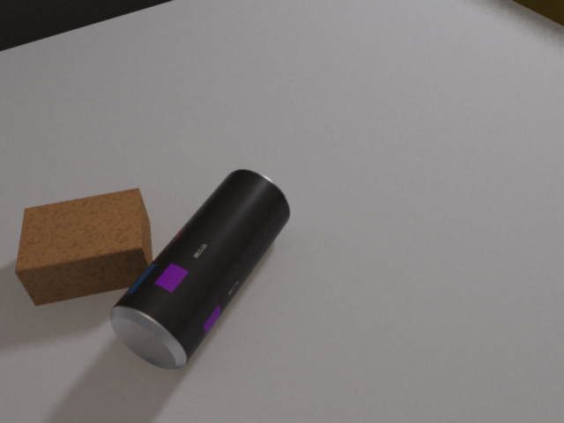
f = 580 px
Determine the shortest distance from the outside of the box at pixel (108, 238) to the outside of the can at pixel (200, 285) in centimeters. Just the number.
1.2

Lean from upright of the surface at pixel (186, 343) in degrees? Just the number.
13

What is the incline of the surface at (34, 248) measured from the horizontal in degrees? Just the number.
0

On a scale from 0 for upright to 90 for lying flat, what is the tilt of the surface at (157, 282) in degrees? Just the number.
85

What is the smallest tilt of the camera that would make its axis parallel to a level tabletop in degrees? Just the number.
45

